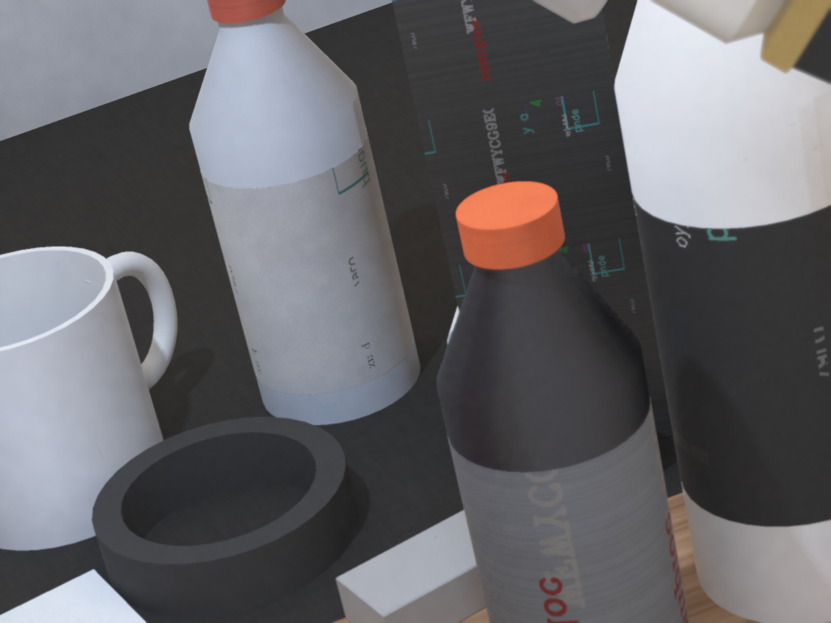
Q: Where along the depth axis is the bottle near column 553, row 430, counting from the camera in cm?
A: Roughly 65.2 centimetres.
Q: Which is nearer in depth, the surface at column 497, row 271 or the mug near column 72, row 386?
A: That would be the surface at column 497, row 271.
Q: What's the distance to the surface at column 47, row 410 from the camera position in cm?
A: Somewhere near 85.4 centimetres.
Q: please estimate depth for the surface at column 26, row 547
Give it in cm.
A: It's about 88.3 centimetres away.
Q: How far does the camera sit from the surface at column 100, row 120 in cm?
A: The camera is 127.1 centimetres from the surface at column 100, row 120.
